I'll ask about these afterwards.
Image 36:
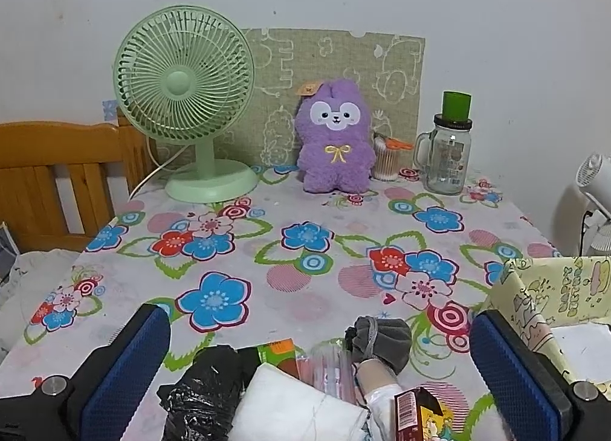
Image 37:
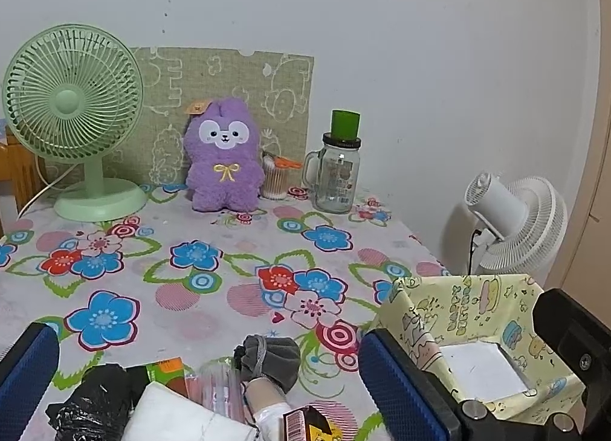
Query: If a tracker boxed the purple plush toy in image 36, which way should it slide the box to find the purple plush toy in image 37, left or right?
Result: left
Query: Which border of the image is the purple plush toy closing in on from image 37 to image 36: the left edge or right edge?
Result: right edge
